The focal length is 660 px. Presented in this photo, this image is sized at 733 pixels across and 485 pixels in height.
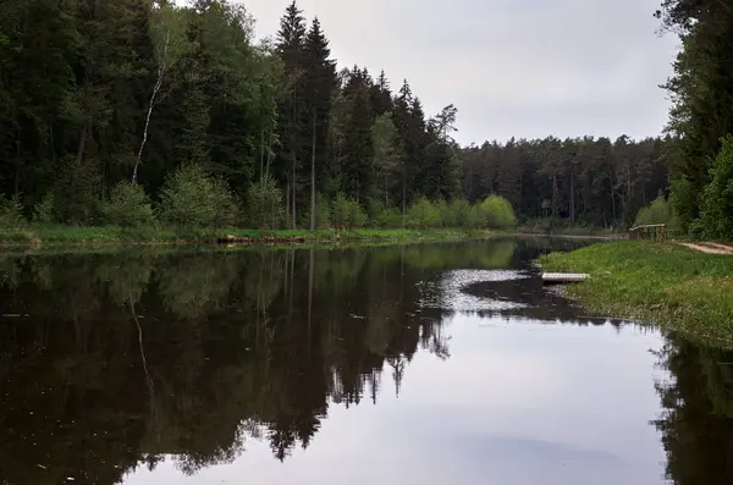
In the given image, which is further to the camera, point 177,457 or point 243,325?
point 243,325

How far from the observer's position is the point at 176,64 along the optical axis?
50.7m

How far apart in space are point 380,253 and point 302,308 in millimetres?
29101

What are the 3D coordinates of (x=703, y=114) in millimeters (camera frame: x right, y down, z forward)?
(16324, -6221, 31875)

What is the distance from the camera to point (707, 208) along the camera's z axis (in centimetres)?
2741

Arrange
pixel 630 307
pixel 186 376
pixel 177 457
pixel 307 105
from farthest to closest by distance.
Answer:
pixel 307 105 → pixel 630 307 → pixel 186 376 → pixel 177 457

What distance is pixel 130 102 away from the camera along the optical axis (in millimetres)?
49438

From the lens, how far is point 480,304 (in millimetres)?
18578

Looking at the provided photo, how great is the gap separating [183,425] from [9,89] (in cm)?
4128

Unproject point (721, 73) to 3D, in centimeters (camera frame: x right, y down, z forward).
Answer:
(1623, -771, 3005)

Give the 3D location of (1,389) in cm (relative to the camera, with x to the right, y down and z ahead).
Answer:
(-456, 183, 822)

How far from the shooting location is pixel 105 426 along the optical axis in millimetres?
7020

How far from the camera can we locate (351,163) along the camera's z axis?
7669 centimetres

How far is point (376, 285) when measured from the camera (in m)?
23.3

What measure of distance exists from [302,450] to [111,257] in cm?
2769

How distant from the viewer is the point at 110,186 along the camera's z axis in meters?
49.7

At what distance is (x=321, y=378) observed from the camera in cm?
951

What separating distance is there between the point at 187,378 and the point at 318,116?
5748 cm

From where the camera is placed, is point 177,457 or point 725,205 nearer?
point 177,457

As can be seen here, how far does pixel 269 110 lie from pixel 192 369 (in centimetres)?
4962

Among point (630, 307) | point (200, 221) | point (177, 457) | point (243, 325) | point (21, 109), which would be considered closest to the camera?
point (177, 457)

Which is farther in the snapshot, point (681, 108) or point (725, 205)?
point (681, 108)

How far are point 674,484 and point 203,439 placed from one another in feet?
15.1
